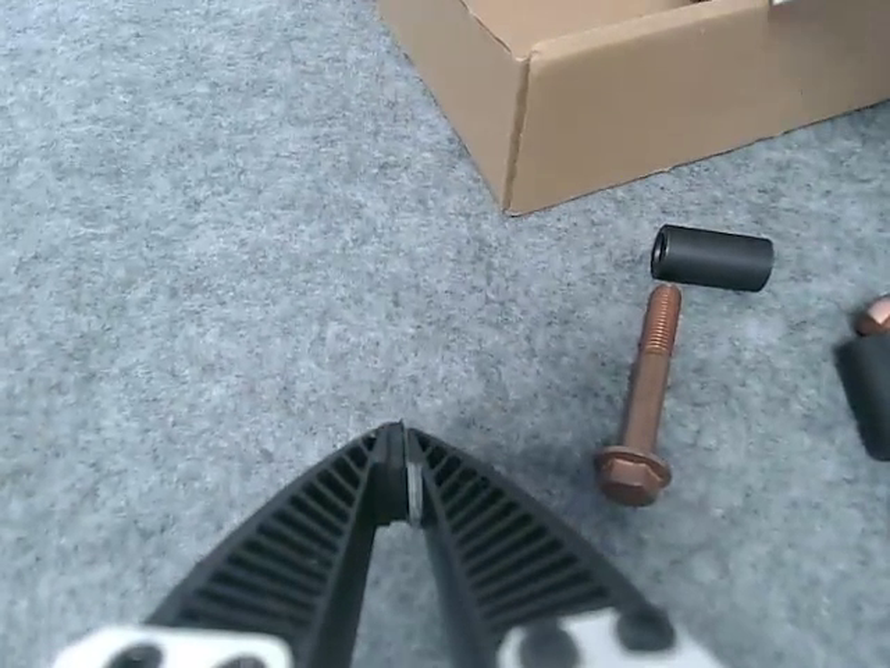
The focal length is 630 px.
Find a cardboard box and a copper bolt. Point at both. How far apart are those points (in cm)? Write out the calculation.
Cardboard box: at (573, 98), depth ~ 18.2 cm
Copper bolt: at (632, 476), depth ~ 16.7 cm
Gap in the image plane ~ 10.7 cm
Depth gap = 18.2 - 16.7 = 1.5 cm
Total distance = sqrt(gap in the image plane**2 + depth gap**2) = sqrt(10.7**2 + 1.5**2) = 10.8 cm
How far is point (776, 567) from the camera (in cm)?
17.0
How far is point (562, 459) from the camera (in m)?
0.184
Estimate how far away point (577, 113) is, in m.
0.187
